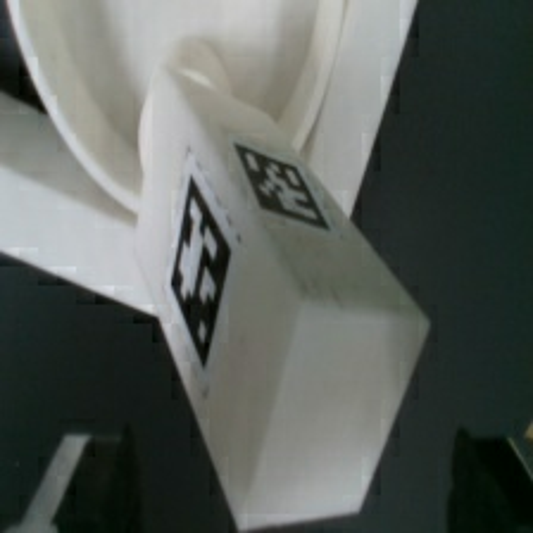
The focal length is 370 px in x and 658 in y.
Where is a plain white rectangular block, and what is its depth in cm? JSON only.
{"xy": [296, 348], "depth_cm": 7.0}
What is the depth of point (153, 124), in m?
0.107
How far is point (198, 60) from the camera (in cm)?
13.2
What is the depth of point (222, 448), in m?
0.085
